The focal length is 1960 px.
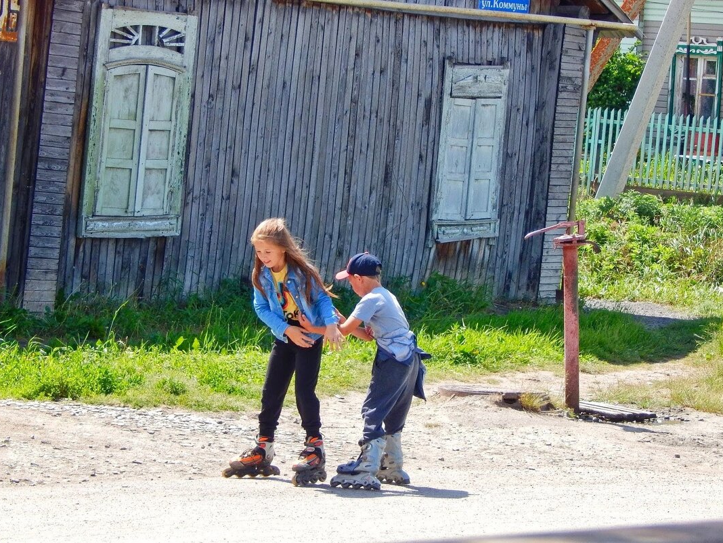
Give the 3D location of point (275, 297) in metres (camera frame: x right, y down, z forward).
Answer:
(-0.42, 0.13, 9.73)

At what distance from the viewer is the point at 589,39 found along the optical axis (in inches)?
851

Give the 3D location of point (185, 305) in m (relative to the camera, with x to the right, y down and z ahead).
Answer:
(-1.58, 0.30, 17.64)

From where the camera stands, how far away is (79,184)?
16312mm

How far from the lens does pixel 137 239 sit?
1720 cm

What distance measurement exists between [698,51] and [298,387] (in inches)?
1411

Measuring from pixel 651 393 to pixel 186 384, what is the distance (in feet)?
13.3

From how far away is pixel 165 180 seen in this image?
17297mm

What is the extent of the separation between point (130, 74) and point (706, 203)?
17858 millimetres

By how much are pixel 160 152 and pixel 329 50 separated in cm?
244

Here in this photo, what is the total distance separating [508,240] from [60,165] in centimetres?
738

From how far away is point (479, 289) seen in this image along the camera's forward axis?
69.0 ft

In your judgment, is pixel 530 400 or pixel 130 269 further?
pixel 130 269

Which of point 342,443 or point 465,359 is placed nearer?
point 342,443

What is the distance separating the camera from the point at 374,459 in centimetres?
937

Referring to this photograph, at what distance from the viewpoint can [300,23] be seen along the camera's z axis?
60.3ft

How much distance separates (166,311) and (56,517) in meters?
9.08

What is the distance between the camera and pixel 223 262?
18.2 metres

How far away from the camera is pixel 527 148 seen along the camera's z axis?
71.1 ft

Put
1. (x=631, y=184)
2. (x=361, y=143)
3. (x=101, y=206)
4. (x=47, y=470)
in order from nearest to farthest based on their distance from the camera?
(x=47, y=470), (x=101, y=206), (x=361, y=143), (x=631, y=184)

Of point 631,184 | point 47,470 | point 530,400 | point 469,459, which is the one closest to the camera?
point 47,470

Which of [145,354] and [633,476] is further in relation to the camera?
[145,354]

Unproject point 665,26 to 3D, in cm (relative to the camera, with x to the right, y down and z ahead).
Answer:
(477, -384, 3077)
